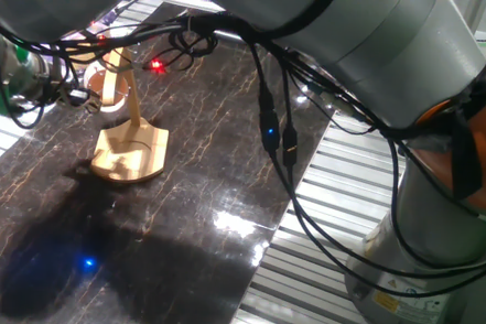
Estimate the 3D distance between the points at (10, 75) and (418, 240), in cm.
59.4
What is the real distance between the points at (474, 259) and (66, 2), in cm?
56.3
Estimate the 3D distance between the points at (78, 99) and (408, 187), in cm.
55.2
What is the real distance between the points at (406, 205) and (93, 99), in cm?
52.4
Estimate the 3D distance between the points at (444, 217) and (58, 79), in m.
0.602
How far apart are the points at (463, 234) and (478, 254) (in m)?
0.031
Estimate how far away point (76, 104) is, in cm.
88.2
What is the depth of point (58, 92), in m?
0.821
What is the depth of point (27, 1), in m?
0.493
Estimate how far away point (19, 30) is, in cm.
52.4
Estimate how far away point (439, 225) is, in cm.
64.6
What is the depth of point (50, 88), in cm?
80.1
